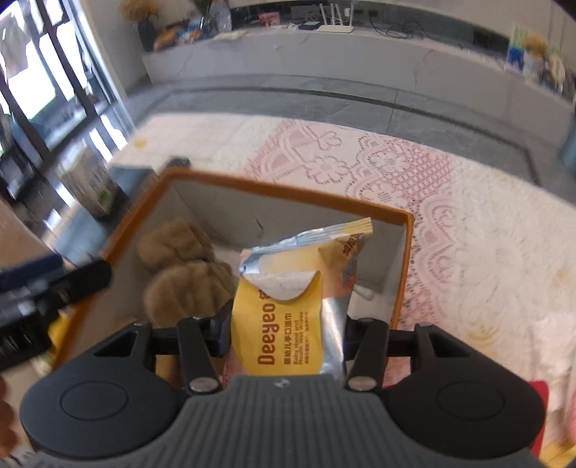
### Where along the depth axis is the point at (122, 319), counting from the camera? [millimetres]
204mm or so.

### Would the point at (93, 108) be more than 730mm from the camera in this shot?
yep

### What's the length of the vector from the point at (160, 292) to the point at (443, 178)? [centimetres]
Best guess: 37.4cm.

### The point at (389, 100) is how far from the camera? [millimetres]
Estimated at 1201mm.

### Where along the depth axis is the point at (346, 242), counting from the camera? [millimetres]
The camera is 110mm from the point at (346, 242).

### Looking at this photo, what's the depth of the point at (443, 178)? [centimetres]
Looks like 32.8cm.

